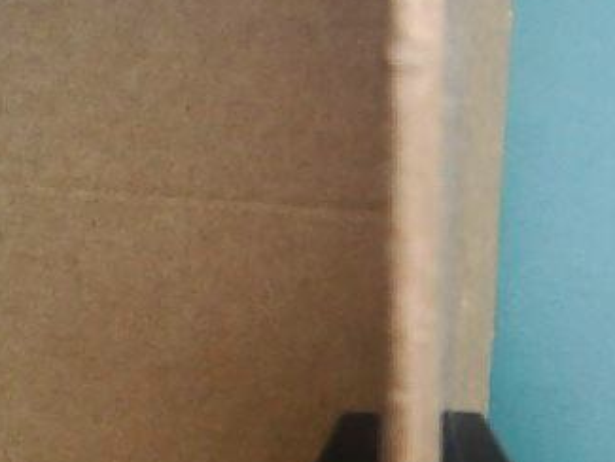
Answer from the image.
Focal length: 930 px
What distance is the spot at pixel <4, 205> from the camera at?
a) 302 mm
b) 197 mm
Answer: b) 197 mm
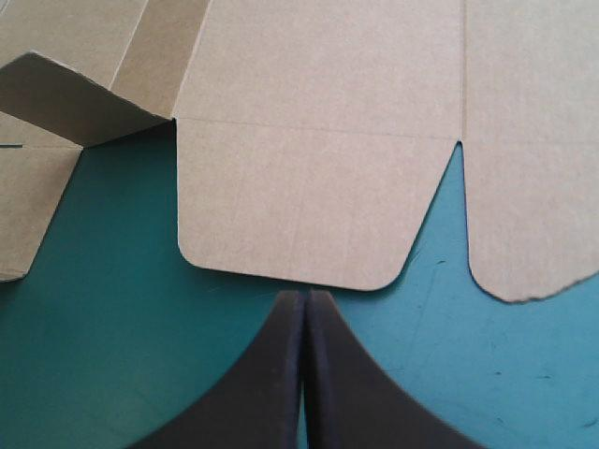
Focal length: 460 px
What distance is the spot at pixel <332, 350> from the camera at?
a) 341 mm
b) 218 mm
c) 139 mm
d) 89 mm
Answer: d) 89 mm
